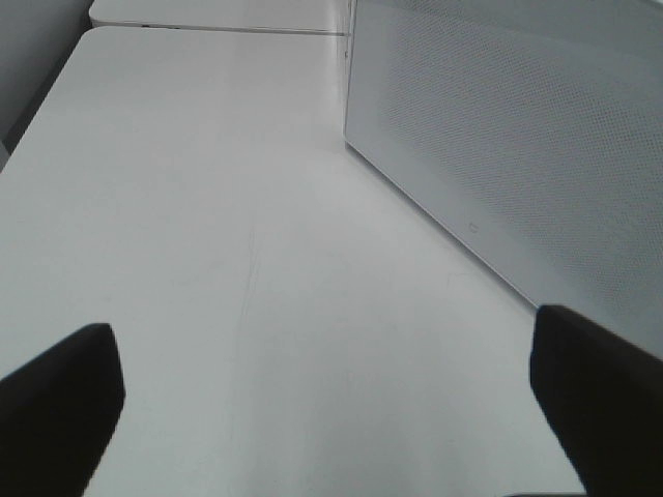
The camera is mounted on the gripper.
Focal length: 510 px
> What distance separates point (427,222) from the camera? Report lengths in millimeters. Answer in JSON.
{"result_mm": 476}
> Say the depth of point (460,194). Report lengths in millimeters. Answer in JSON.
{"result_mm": 425}
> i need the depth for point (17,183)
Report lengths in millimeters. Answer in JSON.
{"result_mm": 496}
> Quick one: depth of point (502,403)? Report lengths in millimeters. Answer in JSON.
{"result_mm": 364}
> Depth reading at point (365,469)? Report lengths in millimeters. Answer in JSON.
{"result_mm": 332}
